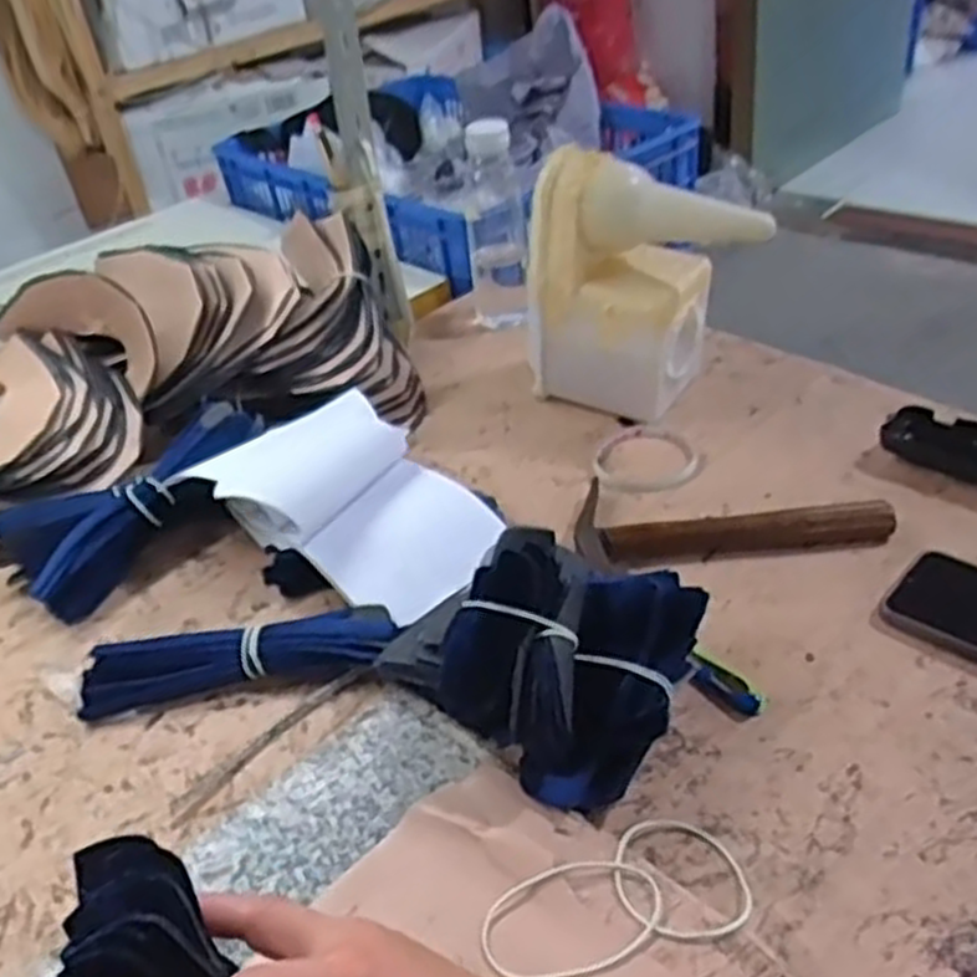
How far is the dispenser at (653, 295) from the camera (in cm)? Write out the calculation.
Endpoints: (631, 162), (542, 397)
True span ≈ 21.1 cm
Apparent span = √((631 - 542)² + (397 - 162)²) = 251 px
Focal length ≈ 960 px
Distance = focal length · true span / apparent span = 960 · 21.1 / 251 = 80.7 cm
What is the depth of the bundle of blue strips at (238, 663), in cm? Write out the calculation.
Endpoints: (80, 686), (397, 627)
True span ≈ 21.1 cm
Apparent span = √((397 - 80)² + (686 - 627)²) = 322 px
Distance = focal length · true span / apparent span = 960 · 21.1 / 322 = 62.9 cm
